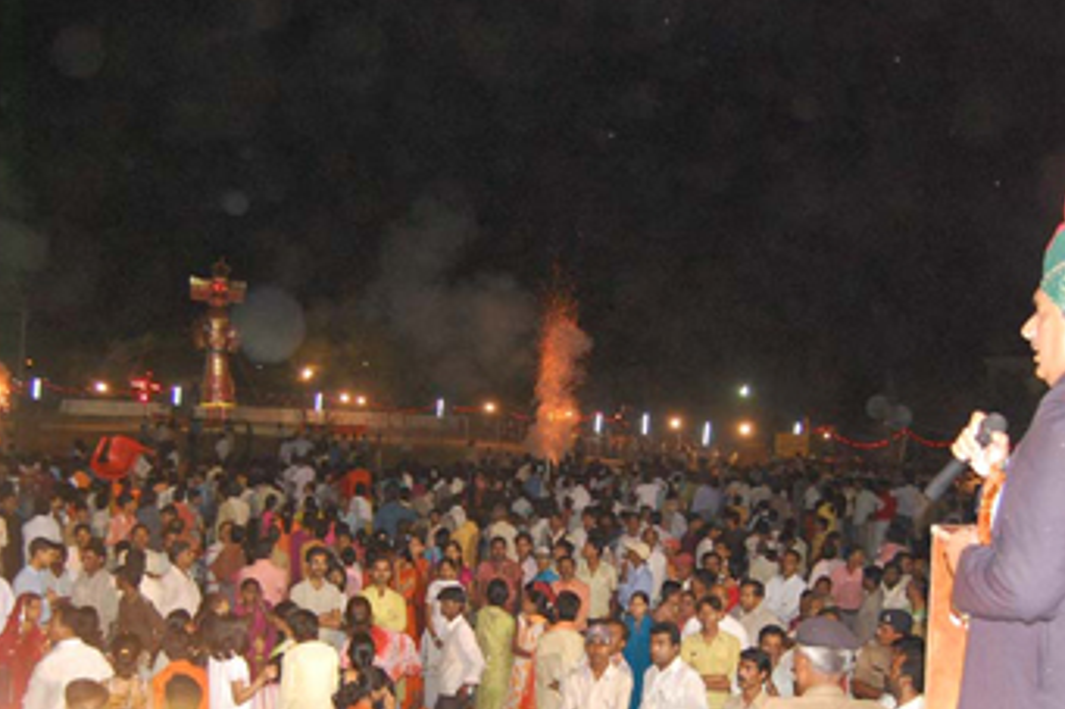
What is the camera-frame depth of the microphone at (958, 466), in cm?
230.1
